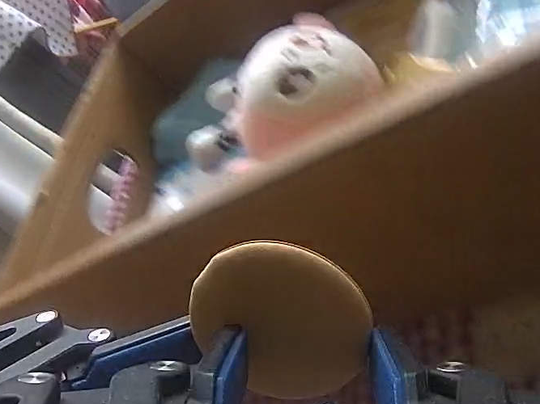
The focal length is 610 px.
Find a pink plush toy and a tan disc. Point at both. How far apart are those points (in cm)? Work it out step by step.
Pink plush toy: pixel (306, 73), depth ≈ 32.6 cm
Tan disc: pixel (302, 313), depth ≈ 14.1 cm
Difference in the image plane ≈ 9.5 cm
Depth difference = 32.6 − 14.1 = 18.5 cm
Straight-line distance = √(difference in the image plane² + depth difference²) = √(9.5² + 18.5²) = 20.8 cm
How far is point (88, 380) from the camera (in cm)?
16.2
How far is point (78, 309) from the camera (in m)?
0.29
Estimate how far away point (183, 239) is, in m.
0.24
